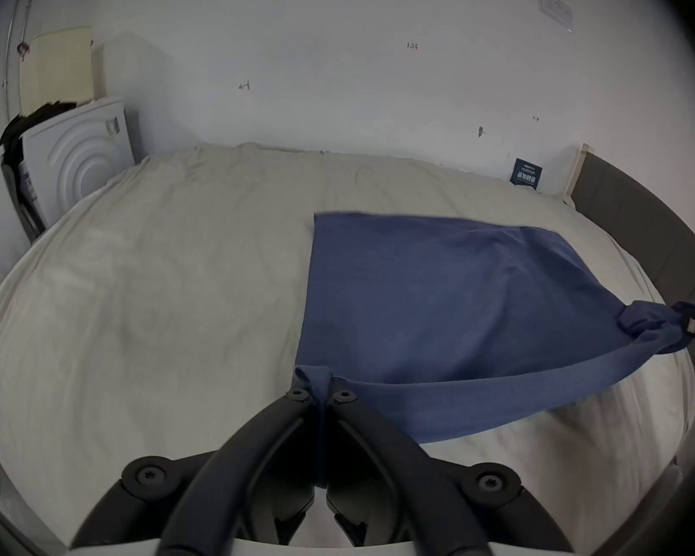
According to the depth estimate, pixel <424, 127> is 824 millimeters from the camera.
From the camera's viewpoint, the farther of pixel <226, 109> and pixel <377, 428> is pixel <226, 109>.
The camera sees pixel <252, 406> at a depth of 183 millimeters.
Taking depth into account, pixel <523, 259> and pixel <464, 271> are 163 millimeters apart.
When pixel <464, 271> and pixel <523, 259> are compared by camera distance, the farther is pixel <523, 259>.
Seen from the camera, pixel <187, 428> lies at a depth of 153 millimeters.
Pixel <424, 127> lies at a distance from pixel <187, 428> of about 1087 millimeters.
